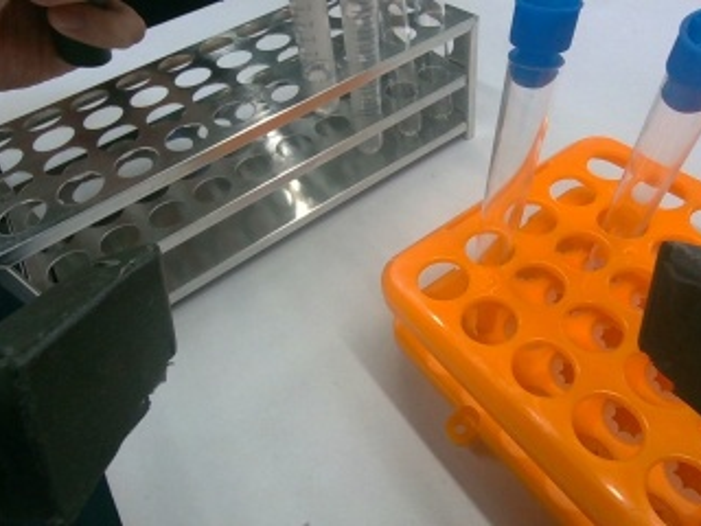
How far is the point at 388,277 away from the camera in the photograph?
171 millimetres

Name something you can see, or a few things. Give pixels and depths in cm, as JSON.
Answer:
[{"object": "steel rack", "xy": [128, 141], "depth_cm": 21.2}, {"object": "orange rack", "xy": [566, 362], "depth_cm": 14.1}]

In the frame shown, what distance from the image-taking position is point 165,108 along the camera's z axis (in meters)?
0.224

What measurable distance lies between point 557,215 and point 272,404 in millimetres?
136

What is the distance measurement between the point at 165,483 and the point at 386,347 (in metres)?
0.102

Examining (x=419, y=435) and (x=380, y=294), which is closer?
(x=419, y=435)

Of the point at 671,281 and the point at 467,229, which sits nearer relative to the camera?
the point at 671,281

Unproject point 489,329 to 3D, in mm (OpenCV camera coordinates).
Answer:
(46, 22, 156)

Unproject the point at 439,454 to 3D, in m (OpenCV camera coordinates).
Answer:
(0.033, 0.071, 0.174)

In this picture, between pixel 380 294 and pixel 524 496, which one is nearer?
pixel 524 496

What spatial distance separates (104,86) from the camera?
0.248 m

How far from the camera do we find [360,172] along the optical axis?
263mm

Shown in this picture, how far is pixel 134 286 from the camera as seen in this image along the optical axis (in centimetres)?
7.3

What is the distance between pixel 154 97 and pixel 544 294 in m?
0.199

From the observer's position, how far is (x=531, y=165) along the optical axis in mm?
145

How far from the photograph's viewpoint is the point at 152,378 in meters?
0.078

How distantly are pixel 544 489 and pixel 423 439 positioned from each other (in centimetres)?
4.8

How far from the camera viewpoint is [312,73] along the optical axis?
0.219m
